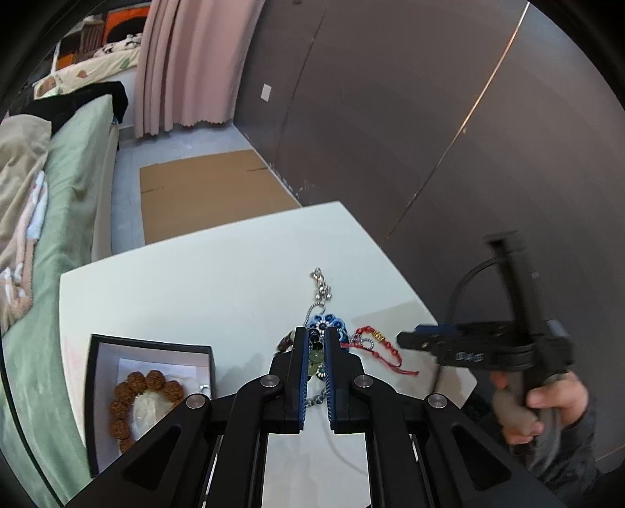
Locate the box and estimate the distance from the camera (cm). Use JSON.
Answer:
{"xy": [144, 344], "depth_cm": 13.8}

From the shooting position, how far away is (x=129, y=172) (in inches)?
34.99

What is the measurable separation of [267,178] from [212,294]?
1.033 metres

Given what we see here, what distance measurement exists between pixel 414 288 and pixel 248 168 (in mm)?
984

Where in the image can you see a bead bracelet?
(314, 360)

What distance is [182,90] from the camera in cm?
96.6

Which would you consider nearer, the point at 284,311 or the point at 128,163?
the point at 284,311

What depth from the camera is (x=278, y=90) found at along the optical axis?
936mm

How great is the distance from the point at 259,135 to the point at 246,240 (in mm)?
1186

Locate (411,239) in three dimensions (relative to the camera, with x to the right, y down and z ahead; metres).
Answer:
(0.292, -0.096, 0.678)

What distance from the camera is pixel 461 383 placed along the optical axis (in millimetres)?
251

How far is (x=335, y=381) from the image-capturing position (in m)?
0.082

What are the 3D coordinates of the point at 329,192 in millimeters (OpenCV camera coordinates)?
(61, -312, 904)

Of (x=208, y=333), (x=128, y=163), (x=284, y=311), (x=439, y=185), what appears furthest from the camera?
(x=128, y=163)

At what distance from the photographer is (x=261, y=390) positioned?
74 millimetres

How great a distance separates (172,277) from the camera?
23.1 cm

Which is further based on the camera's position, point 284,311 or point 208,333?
point 284,311

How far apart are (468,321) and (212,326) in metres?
0.657

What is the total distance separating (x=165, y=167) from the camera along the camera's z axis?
0.980 m
